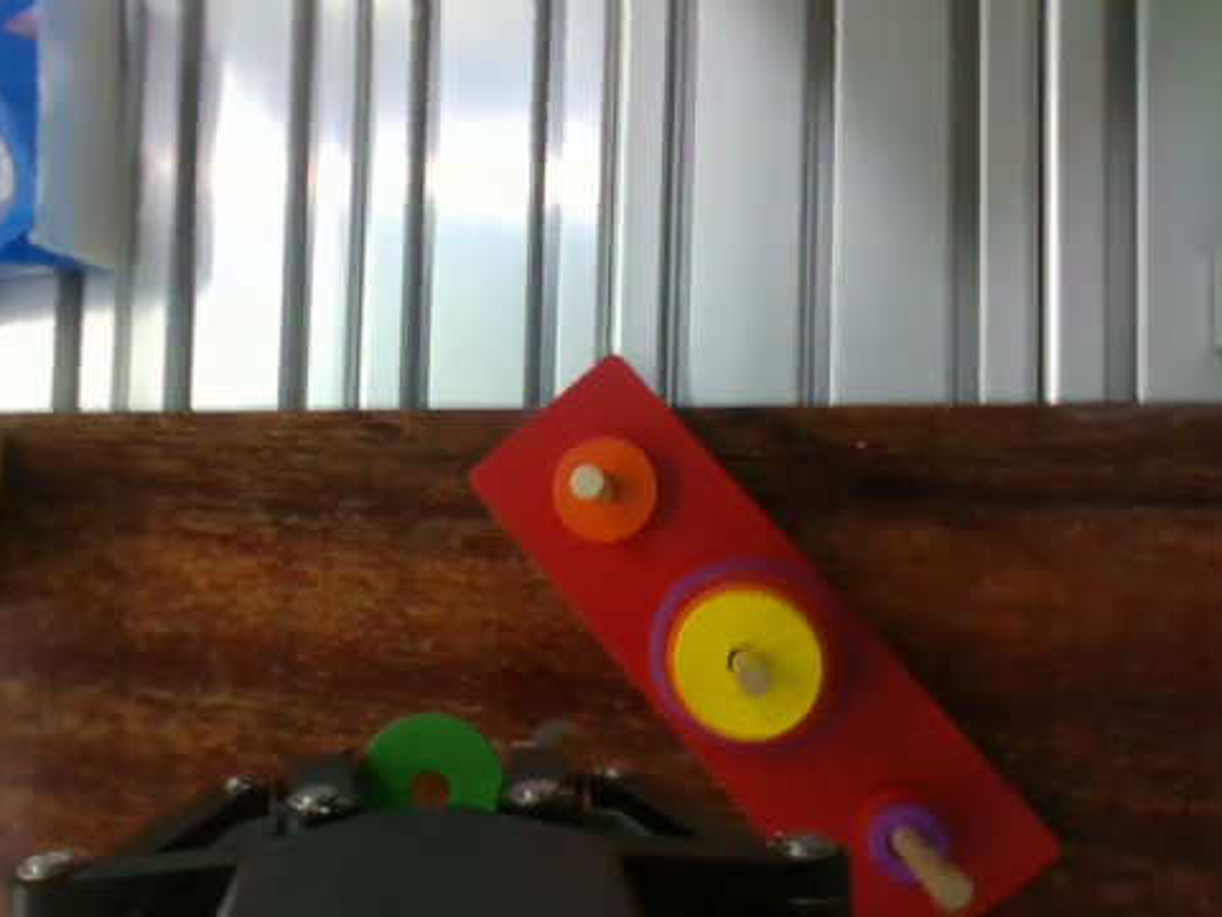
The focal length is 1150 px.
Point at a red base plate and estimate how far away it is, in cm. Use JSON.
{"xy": [889, 747], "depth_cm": 29.7}
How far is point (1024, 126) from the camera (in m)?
0.315
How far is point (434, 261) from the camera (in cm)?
34.0
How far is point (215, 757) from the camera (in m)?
0.338
